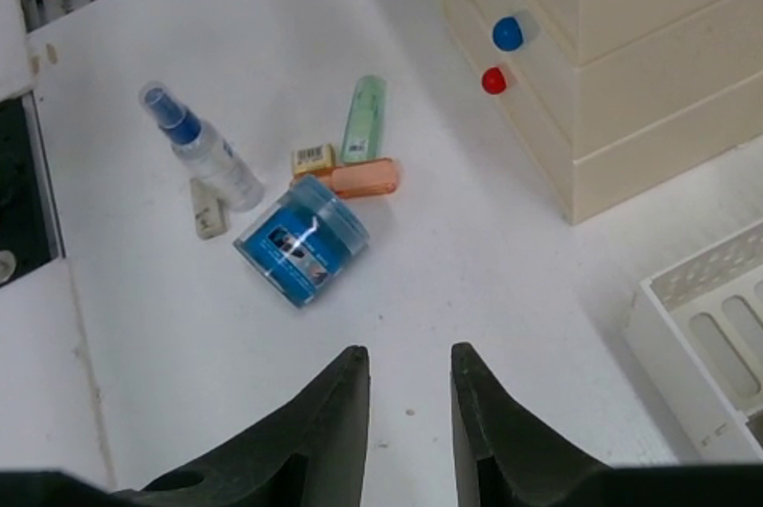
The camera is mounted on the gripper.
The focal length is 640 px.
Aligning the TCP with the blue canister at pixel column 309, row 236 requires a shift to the left.
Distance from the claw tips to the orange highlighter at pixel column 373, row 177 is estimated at 34.2 centimeters.
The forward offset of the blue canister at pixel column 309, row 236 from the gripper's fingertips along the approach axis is 20.4 centimeters.
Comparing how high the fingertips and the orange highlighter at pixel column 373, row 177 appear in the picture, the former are lower.
